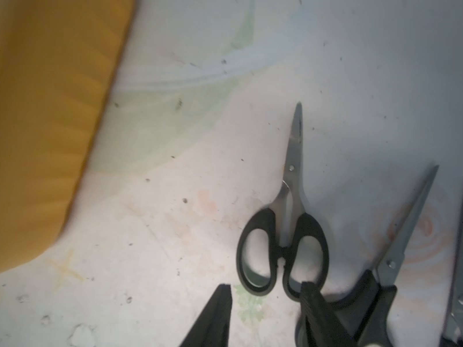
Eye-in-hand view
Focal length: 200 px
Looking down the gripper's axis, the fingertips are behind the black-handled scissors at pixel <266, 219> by 0.04 meters.
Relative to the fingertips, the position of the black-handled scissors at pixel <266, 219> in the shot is higher.
